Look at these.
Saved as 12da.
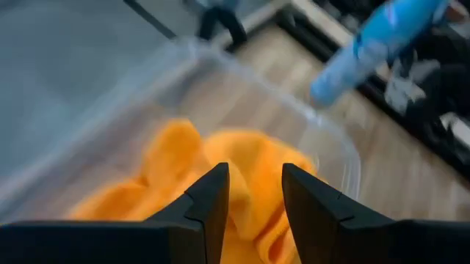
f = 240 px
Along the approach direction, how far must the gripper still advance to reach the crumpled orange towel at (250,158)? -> 7.8 centimeters
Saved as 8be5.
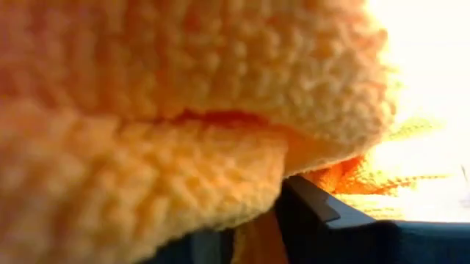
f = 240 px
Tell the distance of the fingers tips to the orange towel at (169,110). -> 6.4 centimeters
